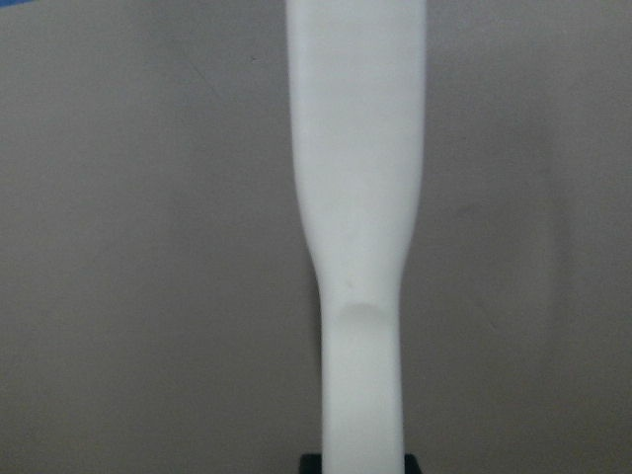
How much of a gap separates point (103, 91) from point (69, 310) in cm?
14.4

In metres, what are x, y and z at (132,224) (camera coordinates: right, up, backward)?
(-0.118, 0.007, -0.291)

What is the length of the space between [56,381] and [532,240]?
0.318 m

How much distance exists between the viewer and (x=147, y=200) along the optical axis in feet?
0.948

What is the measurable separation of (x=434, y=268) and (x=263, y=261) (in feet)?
0.343

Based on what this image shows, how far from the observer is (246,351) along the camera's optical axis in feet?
0.952

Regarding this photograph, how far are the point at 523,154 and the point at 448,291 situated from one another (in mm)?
90

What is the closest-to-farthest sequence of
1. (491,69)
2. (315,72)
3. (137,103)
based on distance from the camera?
(315,72) → (491,69) → (137,103)

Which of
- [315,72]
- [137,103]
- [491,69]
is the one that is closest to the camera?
[315,72]

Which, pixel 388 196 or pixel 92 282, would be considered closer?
pixel 388 196

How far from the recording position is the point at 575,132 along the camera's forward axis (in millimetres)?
256

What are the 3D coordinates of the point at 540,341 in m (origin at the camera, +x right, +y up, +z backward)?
(0.131, -0.062, -0.268)

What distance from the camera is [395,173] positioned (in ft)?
0.392

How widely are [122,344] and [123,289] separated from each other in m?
0.036

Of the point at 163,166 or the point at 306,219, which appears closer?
the point at 306,219

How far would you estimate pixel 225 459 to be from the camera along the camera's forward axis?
0.298m

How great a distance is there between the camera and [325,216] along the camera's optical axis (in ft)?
0.394

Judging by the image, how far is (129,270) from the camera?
0.294 meters

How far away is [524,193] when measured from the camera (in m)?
0.262

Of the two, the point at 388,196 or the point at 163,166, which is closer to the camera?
the point at 388,196

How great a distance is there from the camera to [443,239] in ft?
0.885

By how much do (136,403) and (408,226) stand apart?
25.6 cm

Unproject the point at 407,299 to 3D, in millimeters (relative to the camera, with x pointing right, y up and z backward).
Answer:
(54, -39, -276)
